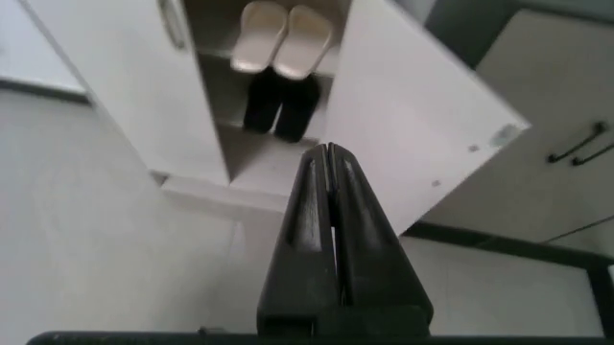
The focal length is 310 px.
Of the point at column 156, row 74 and the point at column 14, row 110, the more distant from the viewpoint is the point at column 14, row 110.
Relative to the camera, the point at column 247, row 241 sits at a depth of 108.5 centimetres.
The point at column 220, row 287 is at a depth of 103.4 centimetres.
